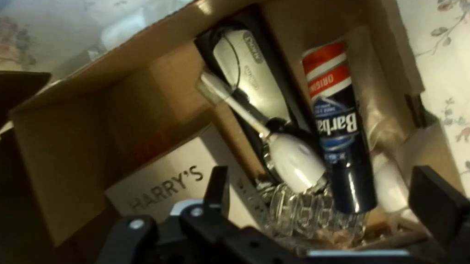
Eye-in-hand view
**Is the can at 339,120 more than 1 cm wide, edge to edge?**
Yes

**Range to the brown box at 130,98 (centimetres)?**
31.3 cm

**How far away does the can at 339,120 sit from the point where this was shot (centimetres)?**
24.1 cm

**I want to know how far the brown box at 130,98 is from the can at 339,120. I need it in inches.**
7.6 in

